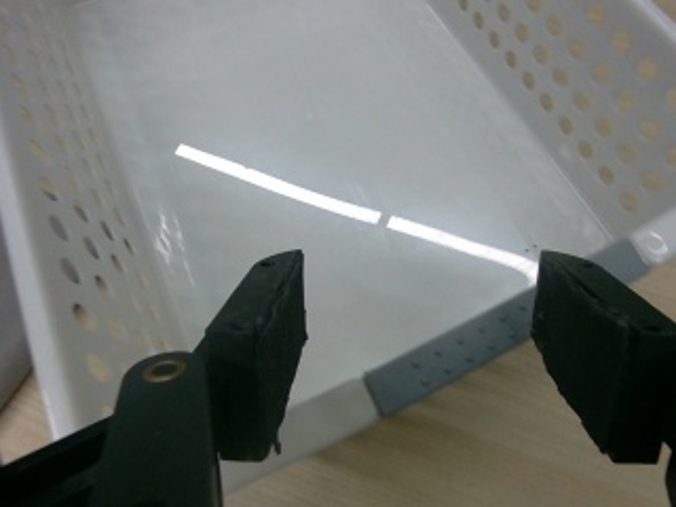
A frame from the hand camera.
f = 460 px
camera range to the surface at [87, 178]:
19.5 centimeters
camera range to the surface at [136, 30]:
27.5 centimeters
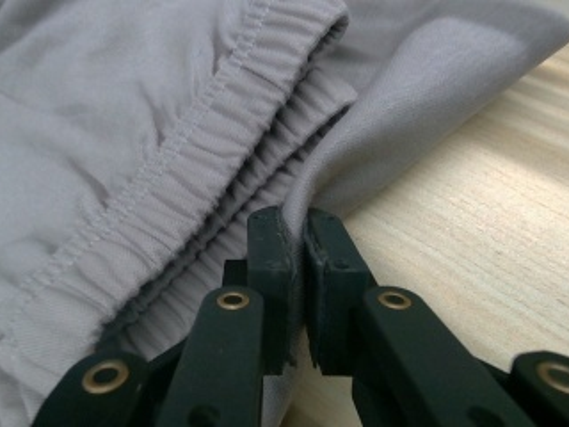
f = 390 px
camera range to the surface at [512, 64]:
9.7 centimeters
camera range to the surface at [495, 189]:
12.2 centimeters
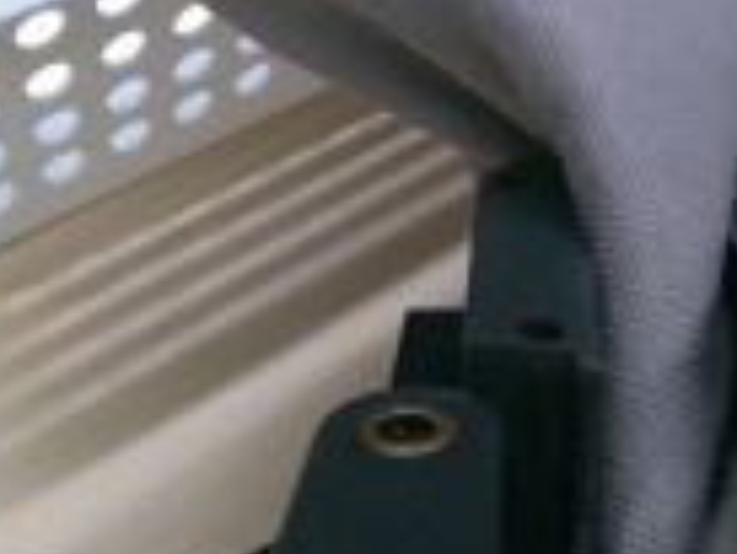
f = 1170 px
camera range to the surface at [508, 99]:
10.2 centimeters
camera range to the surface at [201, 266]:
26.7 centimeters
